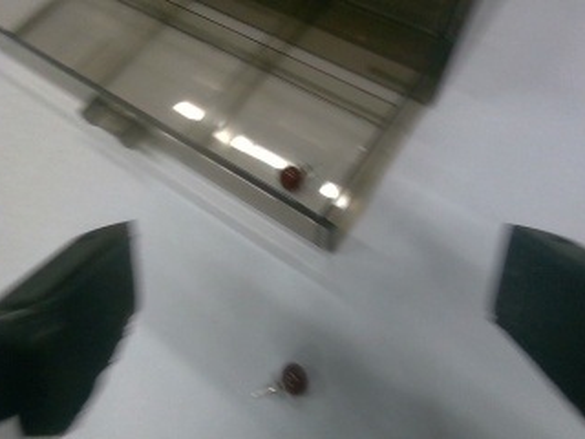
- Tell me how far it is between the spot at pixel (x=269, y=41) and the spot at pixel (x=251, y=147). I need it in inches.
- approx 2.7 in
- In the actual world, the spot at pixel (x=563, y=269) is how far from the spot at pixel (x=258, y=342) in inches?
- roughly 4.3 in
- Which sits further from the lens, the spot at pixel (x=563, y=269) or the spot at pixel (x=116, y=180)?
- Farther: the spot at pixel (x=116, y=180)
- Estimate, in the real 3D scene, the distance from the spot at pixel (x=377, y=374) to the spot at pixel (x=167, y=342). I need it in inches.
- Close to 3.2 in.
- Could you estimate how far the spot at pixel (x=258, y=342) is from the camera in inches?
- Maybe 6.0 in.
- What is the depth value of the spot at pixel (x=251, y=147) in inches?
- Roughly 7.4 in from the viewpoint.
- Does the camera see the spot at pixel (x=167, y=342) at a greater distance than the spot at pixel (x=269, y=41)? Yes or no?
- No.
